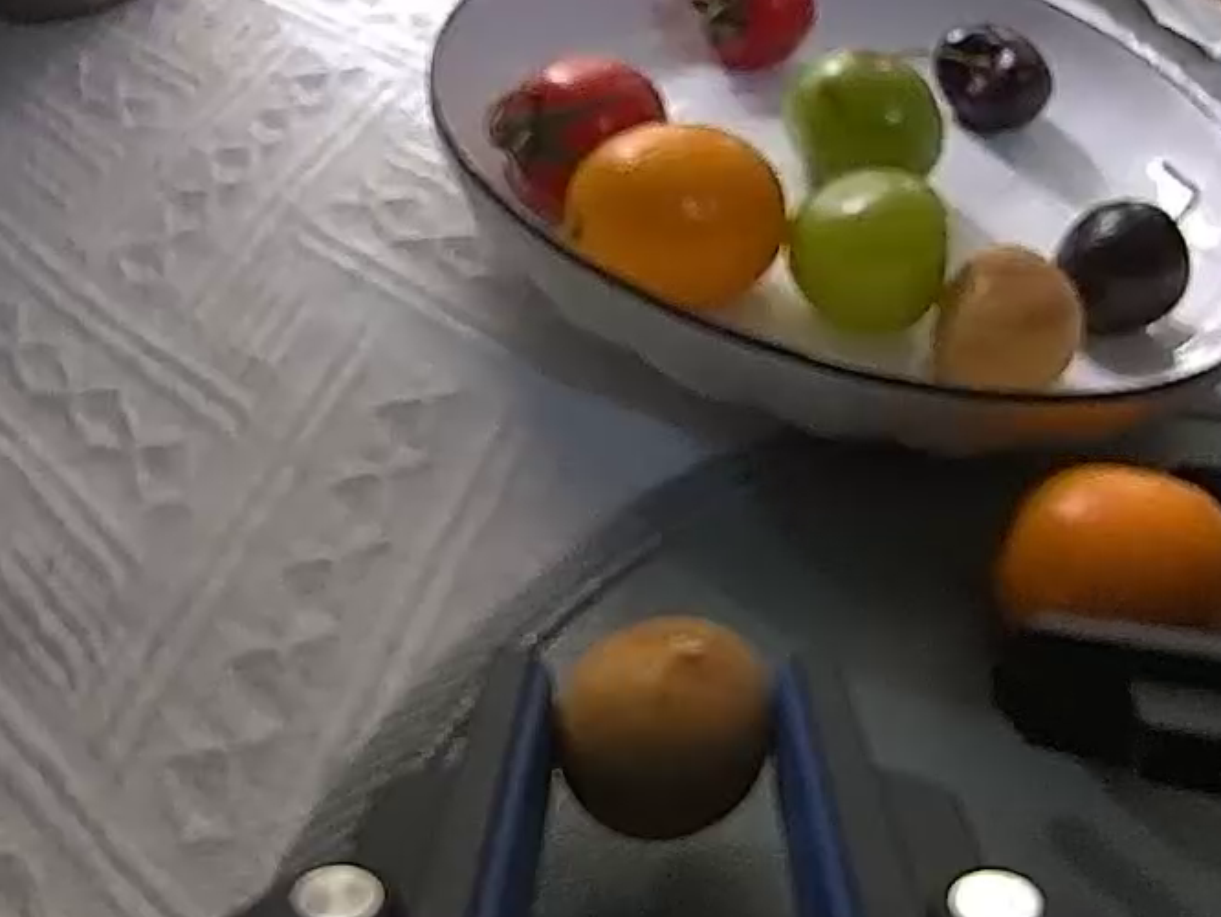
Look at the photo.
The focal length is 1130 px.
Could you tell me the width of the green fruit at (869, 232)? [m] 0.03 metres.
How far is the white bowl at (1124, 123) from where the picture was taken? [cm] 25 centimetres.
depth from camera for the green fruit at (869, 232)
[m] 0.18 metres.
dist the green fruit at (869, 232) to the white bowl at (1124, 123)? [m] 0.11 metres.
